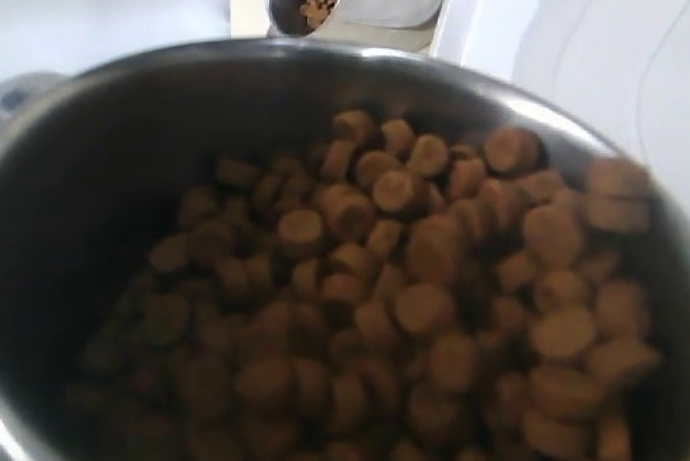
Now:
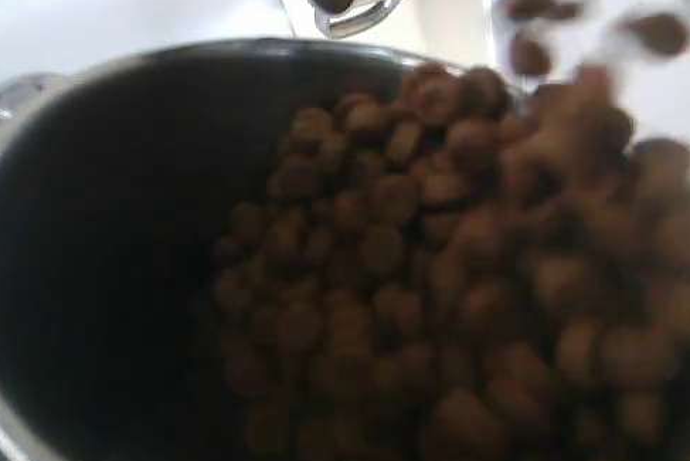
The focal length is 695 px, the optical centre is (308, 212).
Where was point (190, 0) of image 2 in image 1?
out of view
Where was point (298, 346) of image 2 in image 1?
moved
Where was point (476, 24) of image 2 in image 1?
hidden
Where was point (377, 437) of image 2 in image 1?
on the gripper
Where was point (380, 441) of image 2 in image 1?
on the gripper
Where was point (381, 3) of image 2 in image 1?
hidden
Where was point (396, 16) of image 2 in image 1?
hidden
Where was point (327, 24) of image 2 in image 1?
hidden
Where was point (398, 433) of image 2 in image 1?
on the gripper
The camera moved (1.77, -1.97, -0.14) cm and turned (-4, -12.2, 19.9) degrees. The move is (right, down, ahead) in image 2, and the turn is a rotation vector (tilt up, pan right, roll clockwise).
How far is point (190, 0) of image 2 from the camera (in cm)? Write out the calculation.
In image 1: out of view, so can't triangulate
Depth by eye ~ 55.2 cm
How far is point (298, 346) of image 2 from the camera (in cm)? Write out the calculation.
In image 1: it moved, so can't triangulate
Depth by eye ~ 9.4 cm
